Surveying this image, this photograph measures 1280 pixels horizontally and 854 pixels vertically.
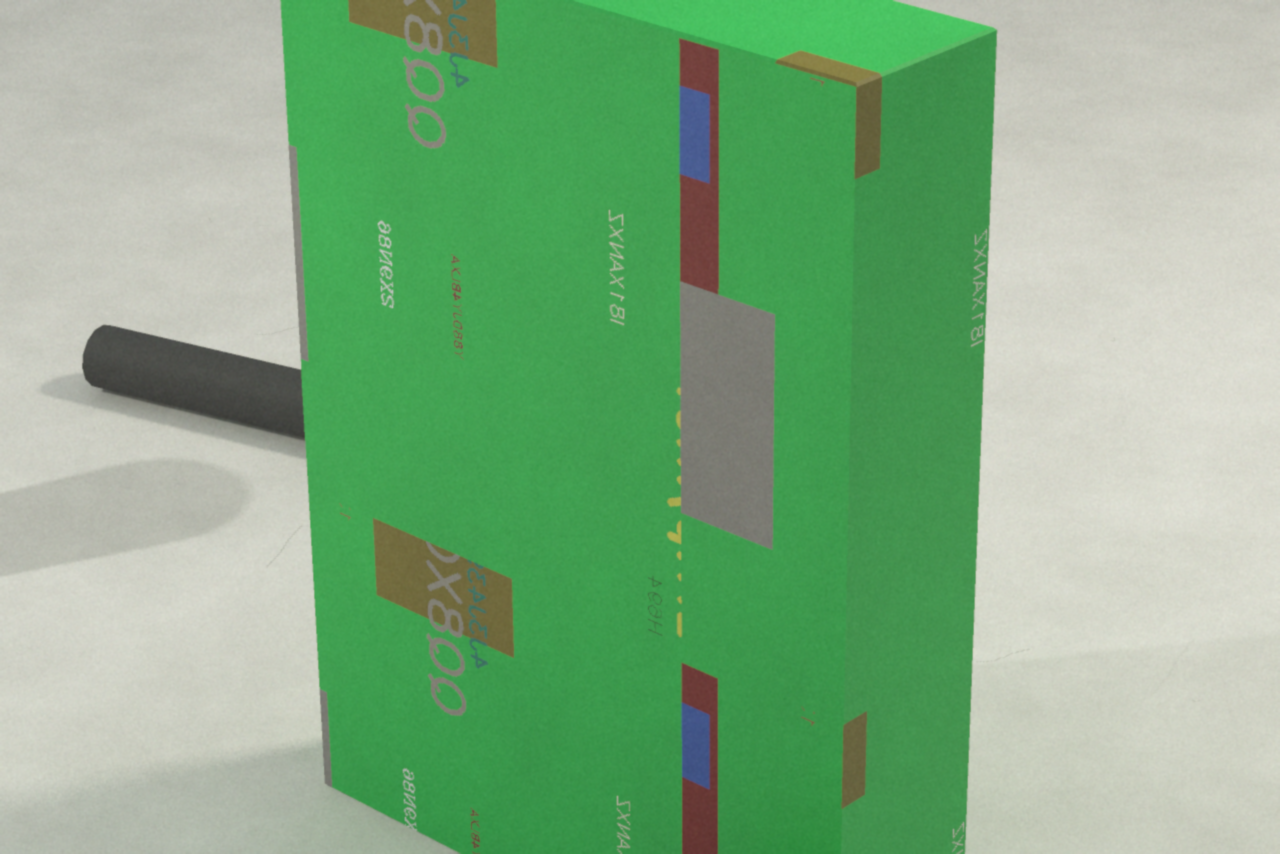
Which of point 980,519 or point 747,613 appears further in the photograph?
point 980,519

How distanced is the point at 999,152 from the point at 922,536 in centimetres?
68.0

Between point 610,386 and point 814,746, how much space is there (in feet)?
0.36

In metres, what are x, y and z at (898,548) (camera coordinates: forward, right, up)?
(0.875, 0.067, -0.031)

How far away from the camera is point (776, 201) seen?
2.738 ft

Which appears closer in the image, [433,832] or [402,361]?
[402,361]

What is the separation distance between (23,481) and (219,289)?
7.28 inches

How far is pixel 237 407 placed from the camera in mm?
1271

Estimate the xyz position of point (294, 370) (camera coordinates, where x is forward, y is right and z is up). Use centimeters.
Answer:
(126.8, -13.0, 2.1)

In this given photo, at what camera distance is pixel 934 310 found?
2.807 ft

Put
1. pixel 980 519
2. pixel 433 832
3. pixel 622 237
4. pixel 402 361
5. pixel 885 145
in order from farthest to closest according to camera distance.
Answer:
pixel 980 519
pixel 433 832
pixel 402 361
pixel 622 237
pixel 885 145

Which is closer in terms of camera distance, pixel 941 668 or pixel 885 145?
pixel 885 145

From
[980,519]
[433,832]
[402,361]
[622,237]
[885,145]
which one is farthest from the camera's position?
[980,519]

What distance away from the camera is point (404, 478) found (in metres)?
0.97

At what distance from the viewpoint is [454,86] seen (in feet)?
2.96

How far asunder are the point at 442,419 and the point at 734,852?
0.15 metres

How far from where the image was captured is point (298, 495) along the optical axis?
1231 millimetres

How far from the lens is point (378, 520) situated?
987mm

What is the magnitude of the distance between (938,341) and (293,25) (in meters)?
0.21

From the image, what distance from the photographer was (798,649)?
2.894ft

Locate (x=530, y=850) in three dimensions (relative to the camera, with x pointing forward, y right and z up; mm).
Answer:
(989, -32, -124)

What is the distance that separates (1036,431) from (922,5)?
1.646ft

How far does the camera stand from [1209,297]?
1.39 metres
